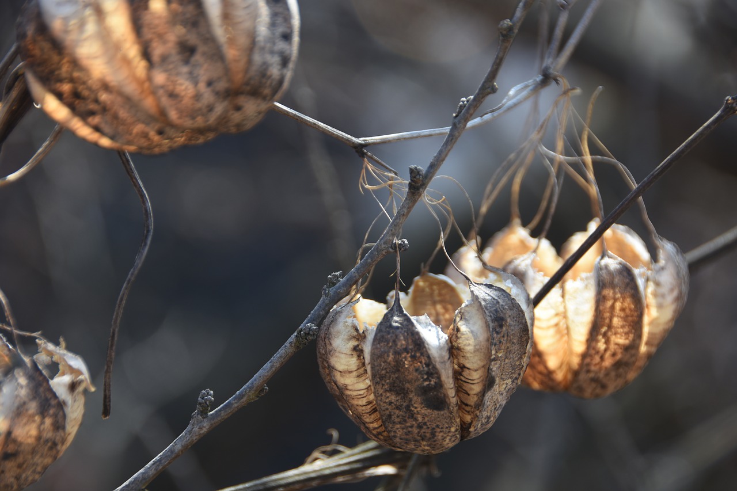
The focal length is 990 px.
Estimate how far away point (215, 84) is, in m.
0.100
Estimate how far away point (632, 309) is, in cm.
12.7
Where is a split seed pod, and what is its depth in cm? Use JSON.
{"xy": [593, 304], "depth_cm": 12.8}
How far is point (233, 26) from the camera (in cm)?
10.0
